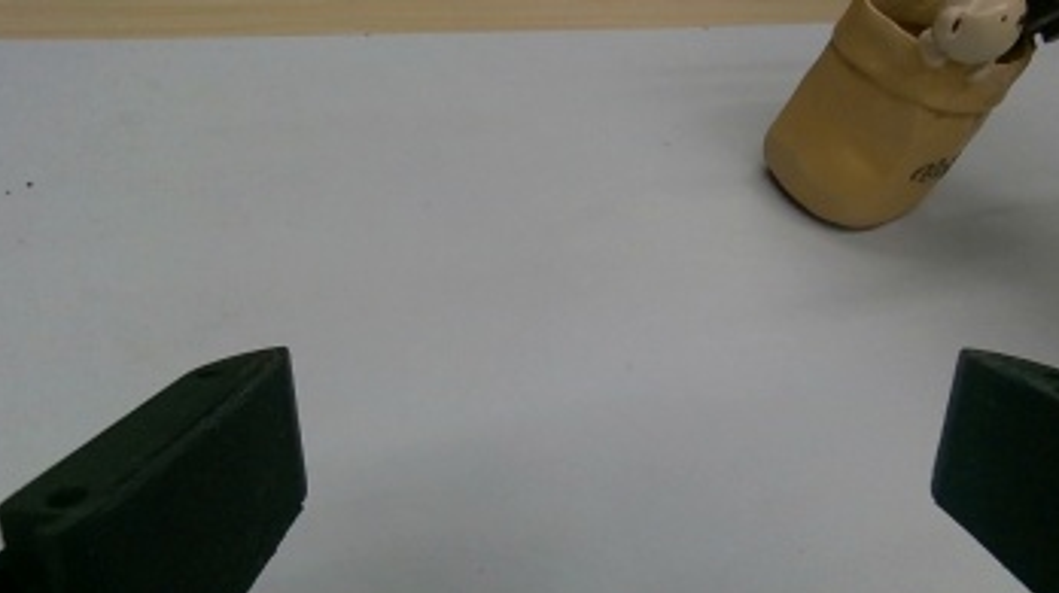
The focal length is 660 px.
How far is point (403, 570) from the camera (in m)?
0.17
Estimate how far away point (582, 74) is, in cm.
33.9
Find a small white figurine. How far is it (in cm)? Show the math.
Pixel: (975, 31)
Edges: (920, 39), (1017, 39)
Size in pixels = 1017 - 920 = 97 px
Real size: about 3.3 cm
Distance = focal length * real size / size in pixels = 660 * 3.3 / 97 = 22.5 cm
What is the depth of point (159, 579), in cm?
6.2
